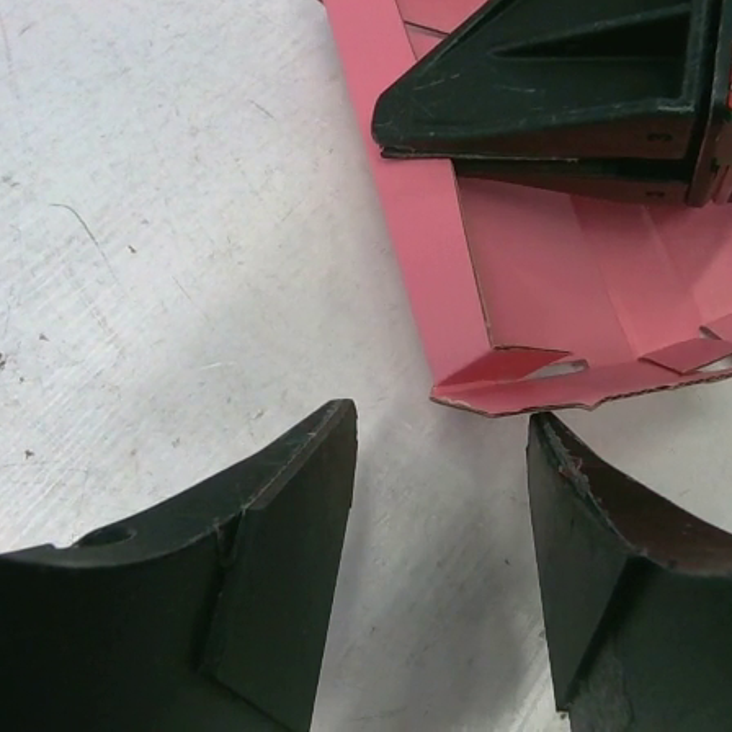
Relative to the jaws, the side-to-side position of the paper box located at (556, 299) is 3cm to the right.
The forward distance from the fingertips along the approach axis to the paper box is 5cm.
